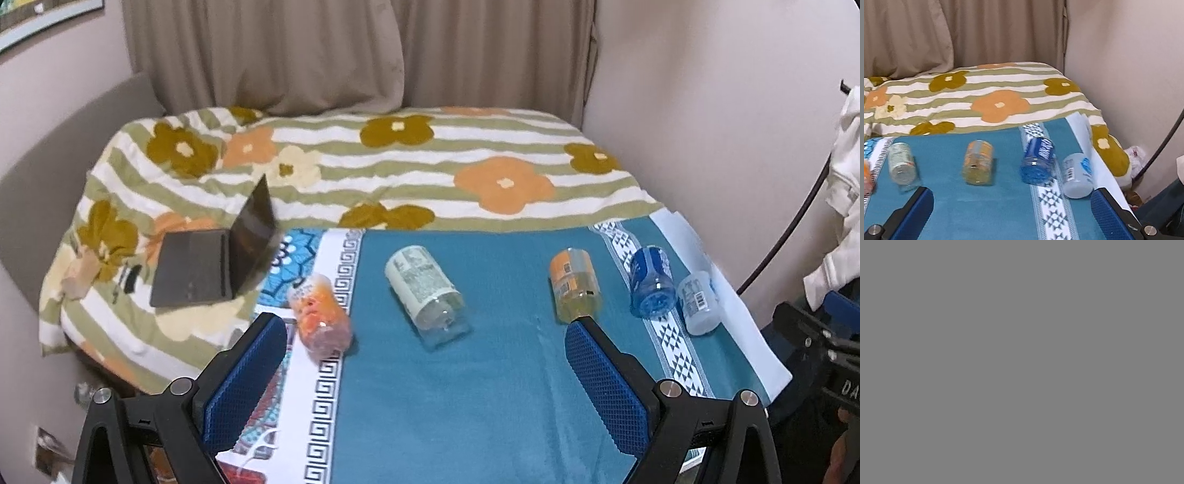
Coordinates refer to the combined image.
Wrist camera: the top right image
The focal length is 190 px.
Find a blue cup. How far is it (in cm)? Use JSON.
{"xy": [1038, 162], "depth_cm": 36.1}
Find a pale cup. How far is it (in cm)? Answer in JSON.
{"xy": [1078, 175], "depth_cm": 33.5}
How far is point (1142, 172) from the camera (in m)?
0.557
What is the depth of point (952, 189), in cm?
38.4
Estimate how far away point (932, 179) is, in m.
0.404
